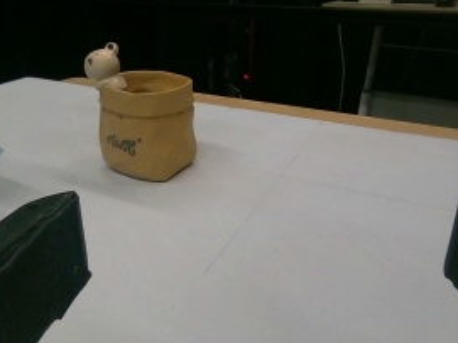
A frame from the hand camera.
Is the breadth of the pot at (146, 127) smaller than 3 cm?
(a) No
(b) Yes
a
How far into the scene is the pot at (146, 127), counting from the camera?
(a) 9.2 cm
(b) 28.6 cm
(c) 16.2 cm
b
